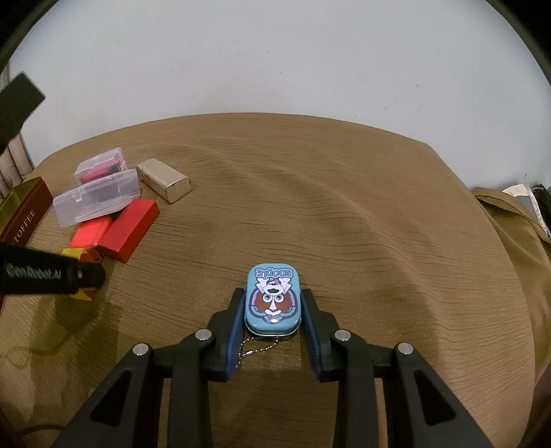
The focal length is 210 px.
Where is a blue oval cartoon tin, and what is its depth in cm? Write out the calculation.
Location: (272, 305)
Opposite edges: (246, 299), (300, 299)
Size in the image = 300 - 246 = 54 px
Physical size ~ 3.0 cm
Distance from the camera = focal length * physical size / size in the image = 210 * 3.0 / 54 = 11.7 cm
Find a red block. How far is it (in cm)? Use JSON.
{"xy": [136, 218], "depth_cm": 16.2}
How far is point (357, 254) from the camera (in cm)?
15.8
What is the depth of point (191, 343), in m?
0.07
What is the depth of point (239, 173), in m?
0.24
